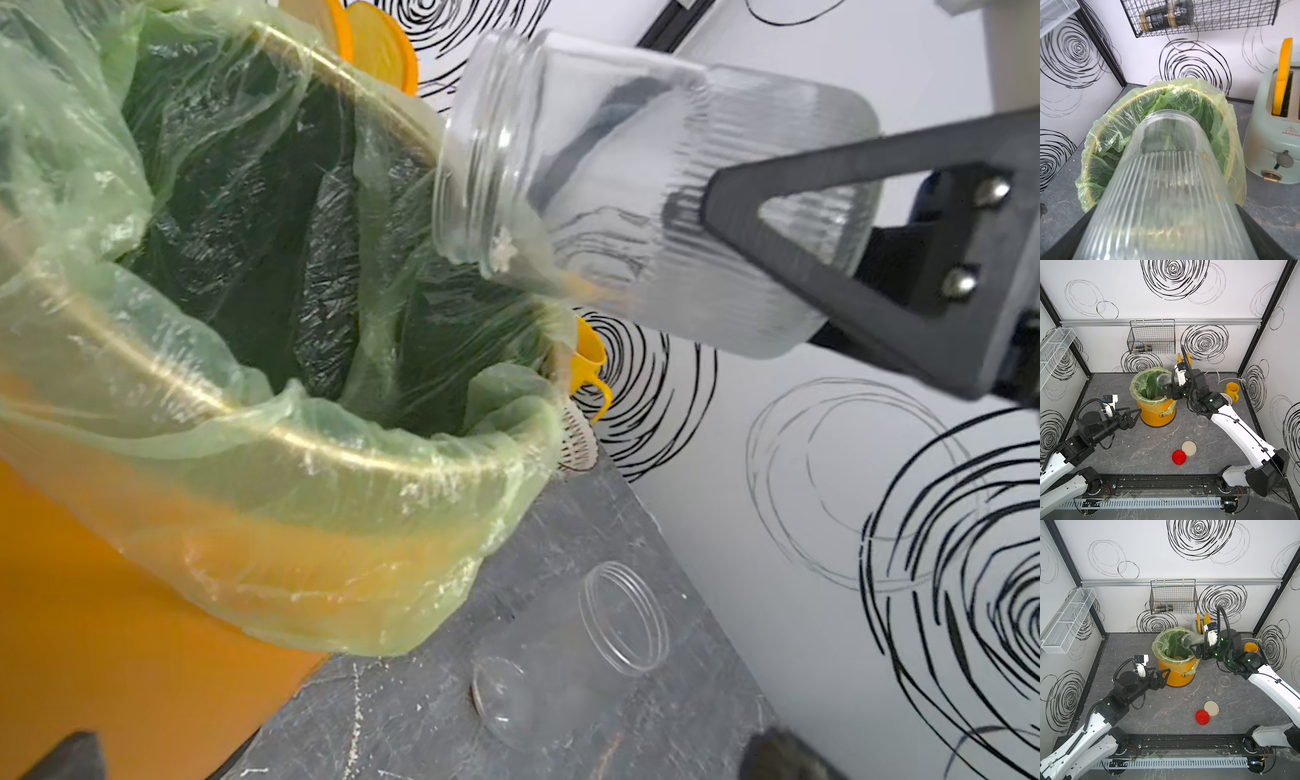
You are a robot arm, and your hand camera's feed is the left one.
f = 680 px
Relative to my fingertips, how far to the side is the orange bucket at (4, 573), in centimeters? Left by 12.4 cm.
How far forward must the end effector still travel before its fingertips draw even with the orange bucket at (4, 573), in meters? Around 0.092 m.
